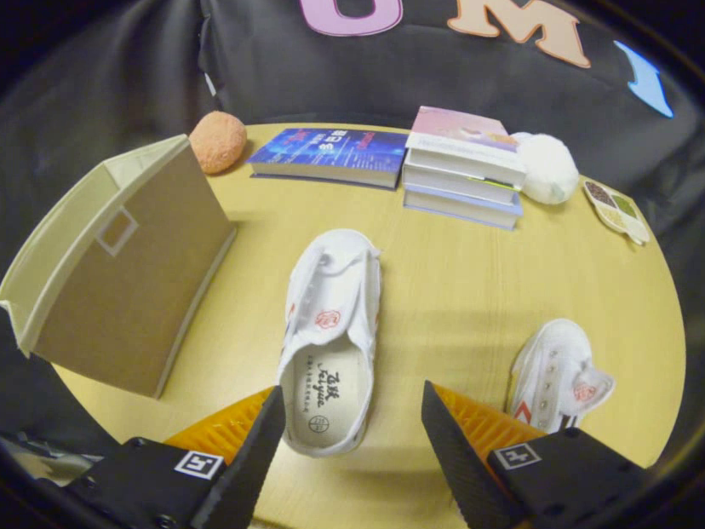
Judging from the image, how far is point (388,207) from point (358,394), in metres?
Around 0.279m.
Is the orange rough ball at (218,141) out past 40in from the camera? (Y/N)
N
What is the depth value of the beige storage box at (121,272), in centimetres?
The depth is 18.1cm.
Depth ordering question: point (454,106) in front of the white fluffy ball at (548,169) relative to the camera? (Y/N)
N
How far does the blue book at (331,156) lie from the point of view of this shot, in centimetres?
Maybe 42.7cm.
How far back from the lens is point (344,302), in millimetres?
216mm, roughly.
